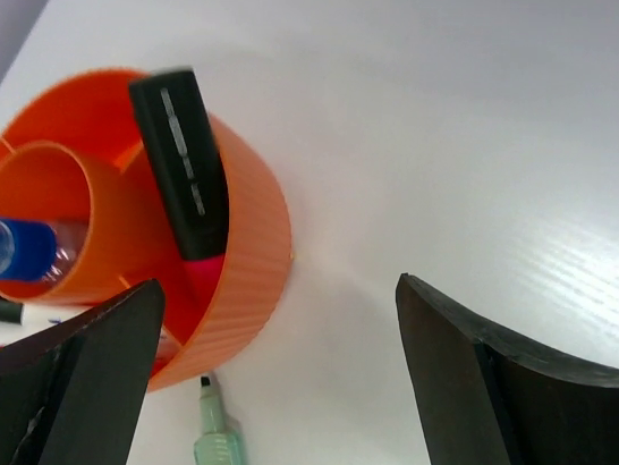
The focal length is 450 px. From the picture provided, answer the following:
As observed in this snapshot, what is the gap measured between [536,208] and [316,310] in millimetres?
122

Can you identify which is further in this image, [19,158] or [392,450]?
[392,450]

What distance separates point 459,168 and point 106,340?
0.627 ft

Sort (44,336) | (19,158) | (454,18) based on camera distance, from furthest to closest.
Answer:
(454,18)
(19,158)
(44,336)

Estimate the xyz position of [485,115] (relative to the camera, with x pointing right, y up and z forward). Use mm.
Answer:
(92, 61, 235)

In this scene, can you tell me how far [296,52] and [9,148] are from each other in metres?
0.166

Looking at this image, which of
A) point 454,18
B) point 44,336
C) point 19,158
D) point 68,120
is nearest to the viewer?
point 44,336

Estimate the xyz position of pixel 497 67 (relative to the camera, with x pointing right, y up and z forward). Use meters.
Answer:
(0.098, 0.087, 0.236)

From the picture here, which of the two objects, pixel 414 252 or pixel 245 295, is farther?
pixel 414 252

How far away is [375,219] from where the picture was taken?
0.243 m

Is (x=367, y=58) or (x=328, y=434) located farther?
(x=367, y=58)

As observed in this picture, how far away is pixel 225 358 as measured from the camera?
218 millimetres

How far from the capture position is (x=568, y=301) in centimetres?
21.1

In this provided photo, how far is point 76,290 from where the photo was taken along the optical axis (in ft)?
0.531

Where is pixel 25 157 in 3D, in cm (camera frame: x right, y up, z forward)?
(-11.2, 3.0, 17.1)

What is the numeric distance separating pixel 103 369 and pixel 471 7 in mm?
251

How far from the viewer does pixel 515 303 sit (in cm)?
21.7

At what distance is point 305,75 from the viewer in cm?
26.9

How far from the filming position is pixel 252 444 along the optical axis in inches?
9.67

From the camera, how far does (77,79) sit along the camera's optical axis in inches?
7.81

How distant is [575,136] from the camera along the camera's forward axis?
22.0 cm

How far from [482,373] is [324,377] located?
6.57 inches

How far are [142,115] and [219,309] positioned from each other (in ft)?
0.244
